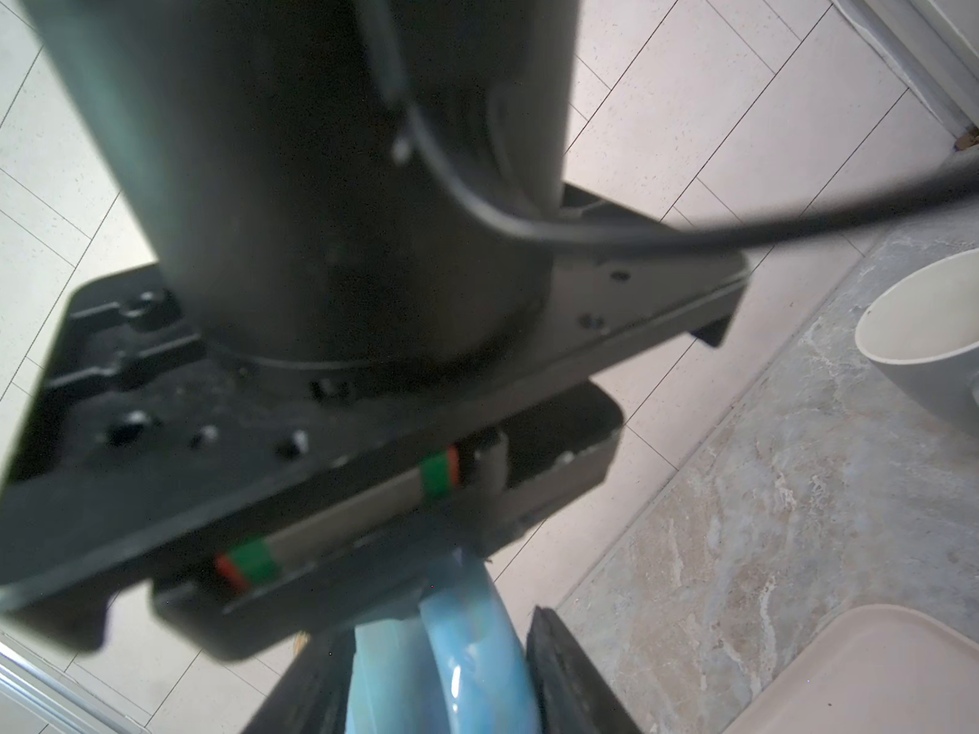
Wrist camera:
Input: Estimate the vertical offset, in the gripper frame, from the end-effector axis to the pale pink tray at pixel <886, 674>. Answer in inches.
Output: down by 6.2 in
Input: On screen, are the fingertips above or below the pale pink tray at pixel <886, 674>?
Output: above
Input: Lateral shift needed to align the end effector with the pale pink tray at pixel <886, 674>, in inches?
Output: right by 10.4 in
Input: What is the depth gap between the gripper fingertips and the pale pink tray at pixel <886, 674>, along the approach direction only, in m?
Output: about 0.080 m
